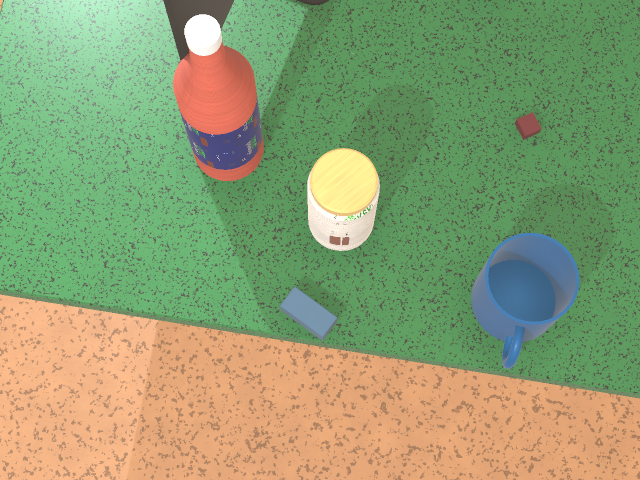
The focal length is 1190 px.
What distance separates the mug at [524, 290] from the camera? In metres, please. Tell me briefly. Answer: Close to 1.24 metres.
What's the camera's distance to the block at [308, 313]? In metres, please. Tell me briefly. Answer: Looks like 1.21 metres.
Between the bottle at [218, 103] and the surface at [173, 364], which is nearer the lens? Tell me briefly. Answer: The bottle at [218, 103].
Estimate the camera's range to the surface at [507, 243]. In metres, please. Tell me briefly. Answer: The depth is 1.15 metres.
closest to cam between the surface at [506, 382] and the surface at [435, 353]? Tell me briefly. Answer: It looks like the surface at [435, 353] is nearer.
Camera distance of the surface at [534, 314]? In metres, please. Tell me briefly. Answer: 1.23 metres, roughly.
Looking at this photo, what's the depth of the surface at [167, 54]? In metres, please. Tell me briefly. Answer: Its depth is about 1.31 metres.
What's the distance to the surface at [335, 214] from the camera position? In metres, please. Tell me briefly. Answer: I'd say 1.12 metres.
